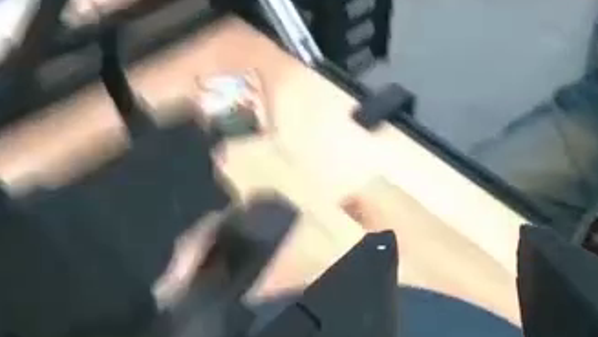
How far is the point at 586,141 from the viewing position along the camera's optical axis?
0.755 m

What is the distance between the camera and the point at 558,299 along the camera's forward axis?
0.080 metres

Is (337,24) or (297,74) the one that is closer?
(297,74)

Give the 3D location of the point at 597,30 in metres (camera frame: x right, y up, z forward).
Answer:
(0.563, 0.261, 1.039)

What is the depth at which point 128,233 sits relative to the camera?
0.163 metres

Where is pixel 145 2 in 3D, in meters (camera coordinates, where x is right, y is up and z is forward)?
(-0.149, 0.164, 0.609)

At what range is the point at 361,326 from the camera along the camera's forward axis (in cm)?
7.0

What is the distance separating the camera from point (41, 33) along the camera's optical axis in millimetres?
505

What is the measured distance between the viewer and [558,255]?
8.6 cm

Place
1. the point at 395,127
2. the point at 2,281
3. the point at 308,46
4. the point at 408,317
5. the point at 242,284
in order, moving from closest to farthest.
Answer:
the point at 2,281, the point at 242,284, the point at 408,317, the point at 395,127, the point at 308,46

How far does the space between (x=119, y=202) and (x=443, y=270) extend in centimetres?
29.2

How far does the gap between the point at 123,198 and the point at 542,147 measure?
2.363 ft

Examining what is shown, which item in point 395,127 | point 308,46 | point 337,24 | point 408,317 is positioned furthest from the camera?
point 337,24

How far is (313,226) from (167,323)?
0.890 feet

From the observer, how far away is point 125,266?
164 millimetres

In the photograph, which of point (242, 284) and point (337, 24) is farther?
point (337, 24)

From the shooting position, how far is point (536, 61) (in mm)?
1763

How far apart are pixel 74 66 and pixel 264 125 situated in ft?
0.585

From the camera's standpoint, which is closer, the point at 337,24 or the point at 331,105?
the point at 331,105

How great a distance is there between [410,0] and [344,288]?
6.753 feet

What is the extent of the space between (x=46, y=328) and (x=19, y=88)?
40.8cm

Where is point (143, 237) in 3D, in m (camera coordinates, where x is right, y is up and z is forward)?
(-0.040, -0.018, 0.166)

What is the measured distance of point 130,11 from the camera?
0.601 m
